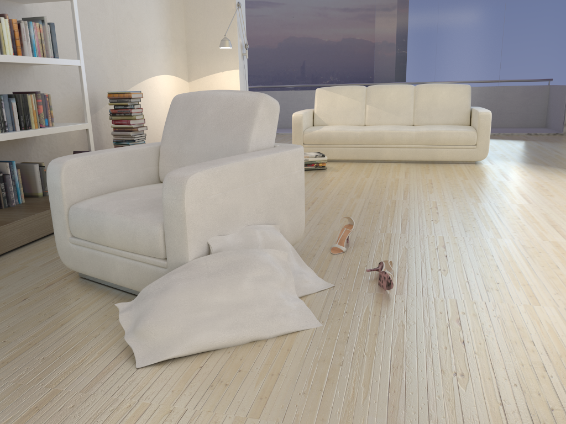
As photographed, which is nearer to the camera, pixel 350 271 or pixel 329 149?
pixel 350 271

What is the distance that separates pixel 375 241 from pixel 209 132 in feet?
3.66

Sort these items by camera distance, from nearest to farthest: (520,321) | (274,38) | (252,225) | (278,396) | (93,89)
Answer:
(278,396) < (520,321) < (252,225) < (93,89) < (274,38)

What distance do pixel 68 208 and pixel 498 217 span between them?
2.60m

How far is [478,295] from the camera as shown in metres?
2.06

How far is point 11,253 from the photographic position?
2736 millimetres

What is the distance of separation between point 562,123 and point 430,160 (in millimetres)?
3816

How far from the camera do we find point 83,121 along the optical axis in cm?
441

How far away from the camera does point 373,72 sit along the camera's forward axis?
47.8 feet

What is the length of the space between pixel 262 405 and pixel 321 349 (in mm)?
354

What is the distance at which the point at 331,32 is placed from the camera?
13.7 metres

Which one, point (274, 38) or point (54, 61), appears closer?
point (54, 61)

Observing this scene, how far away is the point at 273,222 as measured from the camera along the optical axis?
7.51ft

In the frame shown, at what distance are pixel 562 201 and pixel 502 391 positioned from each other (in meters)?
2.67

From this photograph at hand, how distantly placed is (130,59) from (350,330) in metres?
4.30

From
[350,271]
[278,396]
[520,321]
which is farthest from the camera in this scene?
[350,271]

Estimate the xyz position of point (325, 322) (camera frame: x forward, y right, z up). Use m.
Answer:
(1.86, 0.16, -0.42)

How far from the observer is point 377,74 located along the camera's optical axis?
8.34 metres

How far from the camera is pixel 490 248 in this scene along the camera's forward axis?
263 centimetres

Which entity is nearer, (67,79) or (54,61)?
(54,61)

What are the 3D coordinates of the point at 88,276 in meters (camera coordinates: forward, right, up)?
(2.32, -0.92, -0.31)

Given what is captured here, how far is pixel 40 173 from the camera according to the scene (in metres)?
3.39

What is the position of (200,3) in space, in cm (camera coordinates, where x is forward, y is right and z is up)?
(617, -103, 263)
